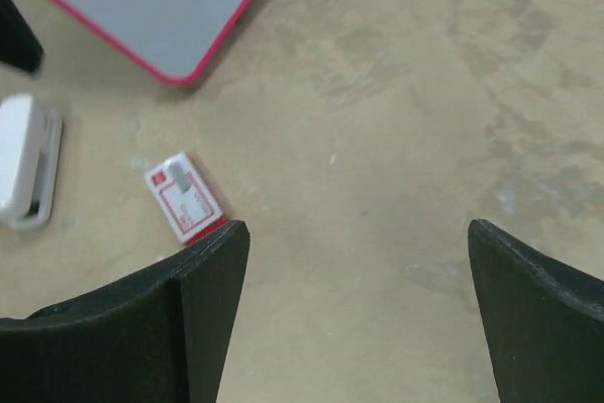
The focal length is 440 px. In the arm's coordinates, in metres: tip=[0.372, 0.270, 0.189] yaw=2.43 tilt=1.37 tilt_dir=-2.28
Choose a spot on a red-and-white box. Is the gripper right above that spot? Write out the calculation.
Red-and-white box: pixel (185, 198)
Spot straight below the gripper: (373, 318)
Error right in the picture ≈ -0.139 m
Error up in the picture ≈ 0.086 m
Picture right, in the arm's axes = (cos(yaw), sin(yaw)) = (cos(2.43), sin(2.43)) = (-0.757, 0.653)
Picture up, in the arm's axes = (-sin(yaw), cos(yaw)) = (-0.653, -0.757)
Move = error right * picture right + error up * picture up = -0.139 * (-0.757, 0.653) + 0.086 * (-0.653, -0.757) = (0.049, -0.156) m
Target = tip + move = (0.372, 0.270) + (0.049, -0.156) = (0.421, 0.114) m
Length of the move = sqrt(0.049^2 + (-0.156)^2) = 0.164 m
Lined up (within 0.02 m)? 0.164 >= 0.02, so no
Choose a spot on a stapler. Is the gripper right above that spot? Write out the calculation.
Stapler: pixel (21, 160)
Spot straight below the gripper: (373, 318)
Error right in the picture ≈ -0.260 m
Error up in the picture ≈ 0.110 m
Picture right, in the arm's axes = (cos(yaw), sin(yaw)) = (cos(2.43), sin(2.43)) = (-0.757, 0.653)
Picture up, in the arm's axes = (-sin(yaw), cos(yaw)) = (-0.653, -0.757)
Move = error right * picture right + error up * picture up = -0.260 * (-0.757, 0.653) + 0.110 * (-0.653, -0.757) = (0.125, -0.253) m
Target = tip + move = (0.372, 0.270) + (0.125, -0.253) = (0.497, 0.017) m
Length of the move = sqrt(0.125^2 + (-0.253)^2) = 0.282 m
Lined up (within 0.02 m)? 0.282 >= 0.02, so no
